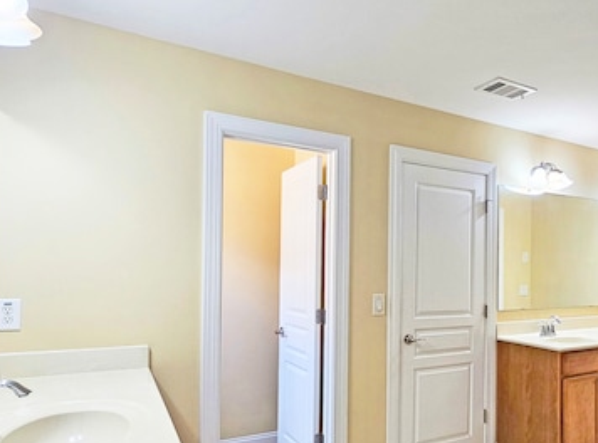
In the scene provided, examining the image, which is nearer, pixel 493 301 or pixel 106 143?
pixel 106 143

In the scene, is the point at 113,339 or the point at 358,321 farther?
the point at 358,321

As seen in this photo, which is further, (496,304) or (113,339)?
(496,304)

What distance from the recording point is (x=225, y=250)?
11.5 ft

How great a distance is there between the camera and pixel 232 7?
6.66 ft

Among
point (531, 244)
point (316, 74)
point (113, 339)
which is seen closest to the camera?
point (113, 339)

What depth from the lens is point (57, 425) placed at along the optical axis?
5.16 ft

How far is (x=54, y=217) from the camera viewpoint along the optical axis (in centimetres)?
213

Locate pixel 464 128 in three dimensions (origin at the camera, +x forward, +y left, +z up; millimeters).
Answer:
(3029, -1123, 622)

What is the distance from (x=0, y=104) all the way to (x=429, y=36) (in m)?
1.75

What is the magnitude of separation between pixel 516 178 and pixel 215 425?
2.53 m

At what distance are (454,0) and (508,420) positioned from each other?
2.55 meters

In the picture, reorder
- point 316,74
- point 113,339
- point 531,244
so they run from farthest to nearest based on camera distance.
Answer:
point 531,244, point 316,74, point 113,339

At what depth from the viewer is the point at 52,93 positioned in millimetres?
2171

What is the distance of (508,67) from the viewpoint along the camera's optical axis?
2.29 meters

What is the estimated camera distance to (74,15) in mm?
2225

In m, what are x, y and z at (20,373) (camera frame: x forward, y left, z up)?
(2.00, 1.04, -0.60)

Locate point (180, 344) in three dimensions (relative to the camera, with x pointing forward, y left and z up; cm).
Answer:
(225, 52, -58)

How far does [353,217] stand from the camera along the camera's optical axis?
2.65m

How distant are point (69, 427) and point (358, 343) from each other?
1465mm

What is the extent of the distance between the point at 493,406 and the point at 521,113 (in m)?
1.98

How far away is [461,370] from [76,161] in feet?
7.85

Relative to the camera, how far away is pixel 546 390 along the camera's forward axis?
8.35ft
